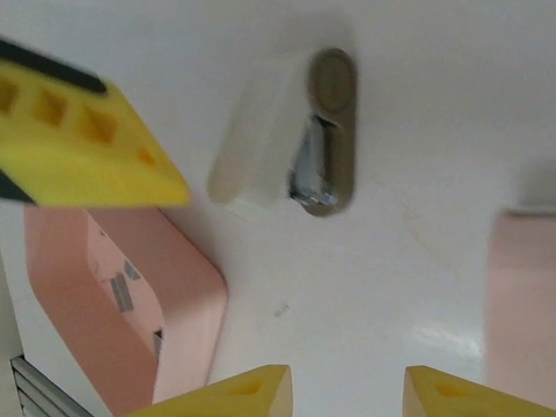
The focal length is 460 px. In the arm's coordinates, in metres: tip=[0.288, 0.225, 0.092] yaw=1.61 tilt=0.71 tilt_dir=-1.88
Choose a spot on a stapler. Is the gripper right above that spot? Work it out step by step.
Stapler: at (309, 143)
Where the gripper would land: (495, 278)
Gap right in the image ≈ -0.067 m
Gap up in the image ≈ 0.044 m
Image right, in the arm's axes = (cos(yaw), sin(yaw)) = (cos(1.61), sin(1.61)) = (-0.039, 0.999)
Image up, in the arm's axes = (-sin(yaw), cos(yaw)) = (-0.999, -0.039)
Move = gap right · image right + gap up · image up = -0.067 · (-0.039, 0.999) + 0.044 · (-0.999, -0.039) = (-0.041, -0.069) m
New position = tip + move = (0.288, 0.225) + (-0.041, -0.069) = (0.247, 0.156) m
Distance to move = √((-0.041)² + (-0.069)²) = 0.080 m
Lined up (within 0.02 m)? 0.080 ≥ 0.02, so no
